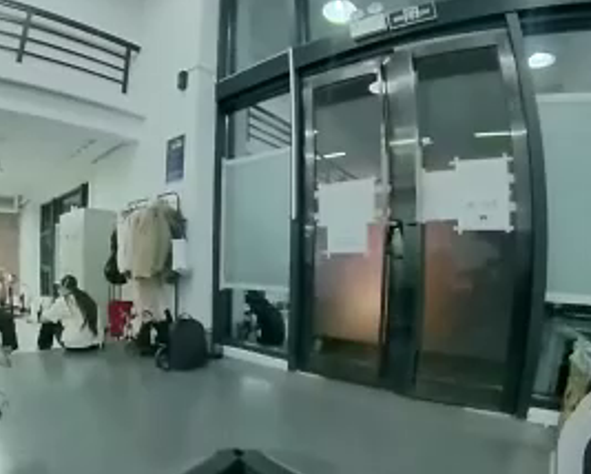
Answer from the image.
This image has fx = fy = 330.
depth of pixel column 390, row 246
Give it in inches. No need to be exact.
90 in.
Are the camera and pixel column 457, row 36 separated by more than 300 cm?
No.
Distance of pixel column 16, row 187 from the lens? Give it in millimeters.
5402 mm.
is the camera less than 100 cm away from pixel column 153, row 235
No.
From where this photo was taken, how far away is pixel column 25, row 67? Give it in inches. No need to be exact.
95 in.
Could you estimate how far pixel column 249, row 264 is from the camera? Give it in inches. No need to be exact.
118 in.
